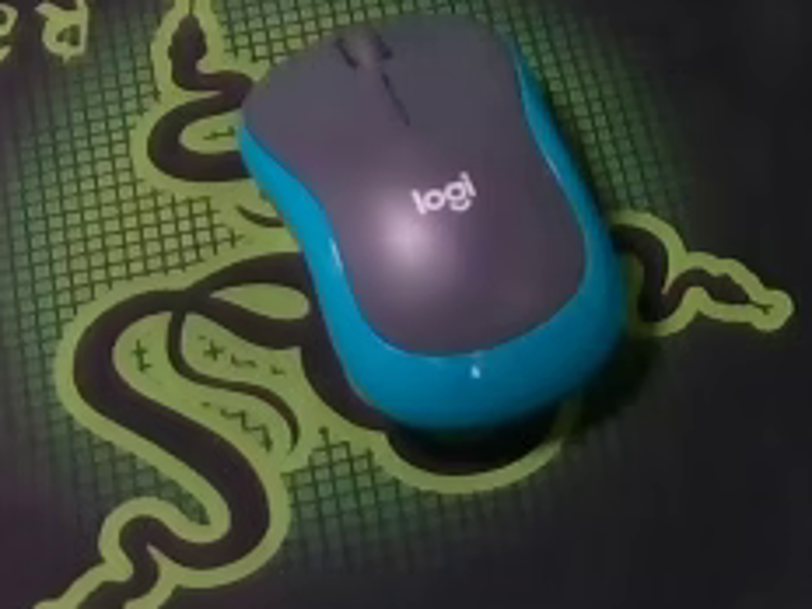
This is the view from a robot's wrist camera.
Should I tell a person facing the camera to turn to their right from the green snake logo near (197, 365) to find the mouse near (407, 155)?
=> No.
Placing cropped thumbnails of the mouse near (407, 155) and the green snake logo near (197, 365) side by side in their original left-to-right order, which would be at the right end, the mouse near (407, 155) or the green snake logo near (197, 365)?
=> The mouse.
